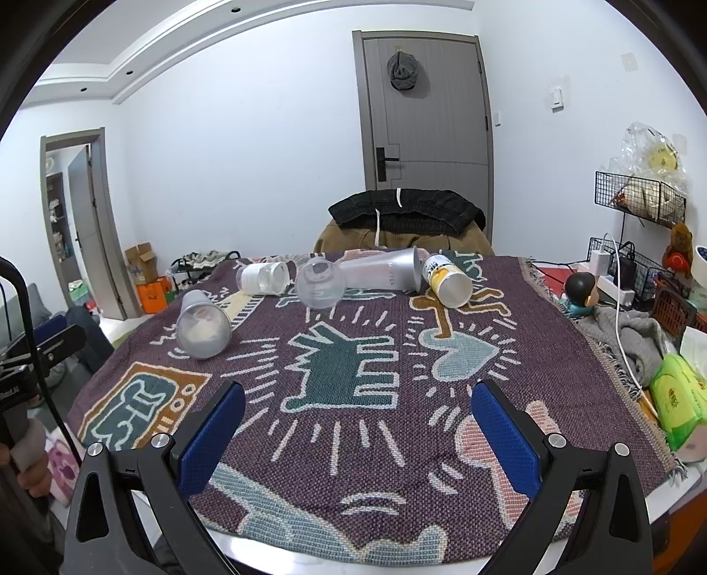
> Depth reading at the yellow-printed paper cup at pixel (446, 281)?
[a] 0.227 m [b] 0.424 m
[b] 0.424 m
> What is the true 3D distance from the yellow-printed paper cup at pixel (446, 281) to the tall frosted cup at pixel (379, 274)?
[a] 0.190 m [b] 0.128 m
[b] 0.128 m
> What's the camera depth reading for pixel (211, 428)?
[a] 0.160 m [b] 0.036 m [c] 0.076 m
[c] 0.076 m
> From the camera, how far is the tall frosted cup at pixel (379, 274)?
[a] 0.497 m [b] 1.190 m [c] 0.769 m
[a] 0.497 m
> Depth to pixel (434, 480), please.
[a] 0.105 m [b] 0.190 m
[b] 0.190 m
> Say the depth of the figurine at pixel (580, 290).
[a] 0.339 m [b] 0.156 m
[a] 0.339 m
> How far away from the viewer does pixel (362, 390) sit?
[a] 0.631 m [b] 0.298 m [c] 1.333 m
[b] 0.298 m
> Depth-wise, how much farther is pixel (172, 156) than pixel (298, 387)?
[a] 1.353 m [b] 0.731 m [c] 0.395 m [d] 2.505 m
[a] 1.353 m
